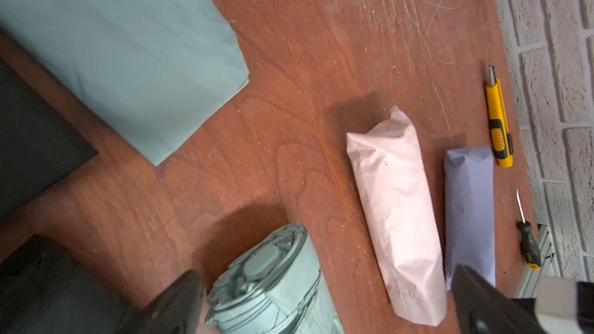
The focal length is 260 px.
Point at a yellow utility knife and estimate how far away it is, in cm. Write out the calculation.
Pixel: (501, 139)
Edges: (489, 68), (506, 167)
Apparent size = √((506 − 489)² + (167 − 68)²) = 100 px
Physical size ≈ 15.0 cm
Distance from the camera = focal length × physical size / apparent size = 260 × 15.0 / 100 = 39.0 cm
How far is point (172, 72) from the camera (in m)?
0.14
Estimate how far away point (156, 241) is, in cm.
14.6
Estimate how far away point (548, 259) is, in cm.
55.6
